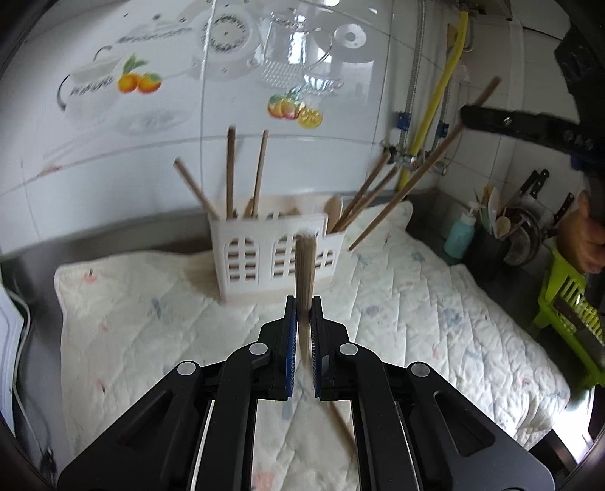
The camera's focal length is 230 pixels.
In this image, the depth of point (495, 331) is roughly 31 cm.
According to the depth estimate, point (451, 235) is 53 cm from the camera.
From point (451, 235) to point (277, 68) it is 56 cm.
